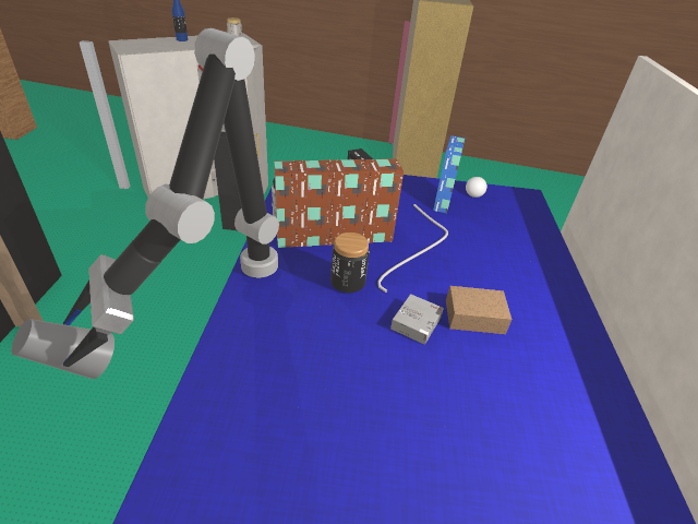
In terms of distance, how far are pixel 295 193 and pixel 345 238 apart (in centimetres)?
15.5

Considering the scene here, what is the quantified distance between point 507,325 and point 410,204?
47.7cm

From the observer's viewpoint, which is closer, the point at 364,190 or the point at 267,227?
the point at 267,227

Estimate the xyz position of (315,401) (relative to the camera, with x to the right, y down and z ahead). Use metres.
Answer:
(-0.054, 0.224, 0.732)

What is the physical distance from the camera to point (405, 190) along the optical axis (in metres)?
1.285

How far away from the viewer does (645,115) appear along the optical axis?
1.055 m

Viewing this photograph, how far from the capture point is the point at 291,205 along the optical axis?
97.4cm

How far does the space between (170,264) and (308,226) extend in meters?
1.518

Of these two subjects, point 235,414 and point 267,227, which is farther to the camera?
point 267,227

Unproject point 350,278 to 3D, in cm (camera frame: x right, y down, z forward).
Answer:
(0.3, 3.4, 90.5)

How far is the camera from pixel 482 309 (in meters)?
0.865

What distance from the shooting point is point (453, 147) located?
111.0cm

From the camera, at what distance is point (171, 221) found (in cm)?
57.0

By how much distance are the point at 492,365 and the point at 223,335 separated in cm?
48.8

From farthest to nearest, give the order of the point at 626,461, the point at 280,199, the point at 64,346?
the point at 280,199
the point at 626,461
the point at 64,346

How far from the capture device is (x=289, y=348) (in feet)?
2.664

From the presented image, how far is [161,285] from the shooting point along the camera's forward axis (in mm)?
2175
